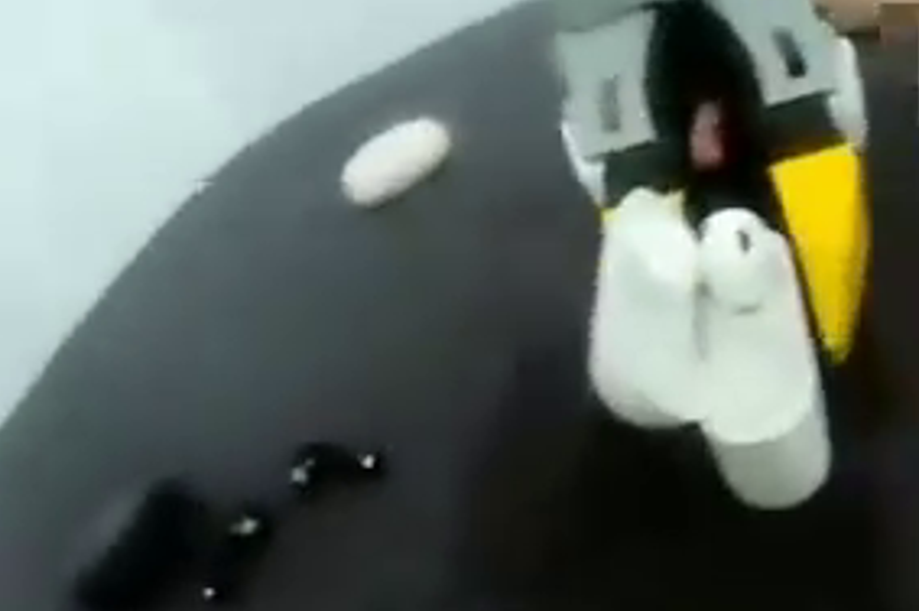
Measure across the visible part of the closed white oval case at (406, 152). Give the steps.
True span ≈ 6.9 cm
Endpoints: (344, 196), (445, 125)
Span in pixels = √((445 - 344)² + (196 - 125)²) = 123 px
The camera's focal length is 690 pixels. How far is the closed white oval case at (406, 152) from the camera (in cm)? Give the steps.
Depth = focal length × true span / span in pixels = 690 × 6.9 / 123 = 38.7 cm
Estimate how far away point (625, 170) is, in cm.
18.4
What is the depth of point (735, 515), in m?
0.127
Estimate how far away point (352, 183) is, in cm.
37.4
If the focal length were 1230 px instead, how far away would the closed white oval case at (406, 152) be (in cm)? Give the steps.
Depth = focal length × true span / span in pixels = 1230 × 6.9 / 123 = 69.0 cm
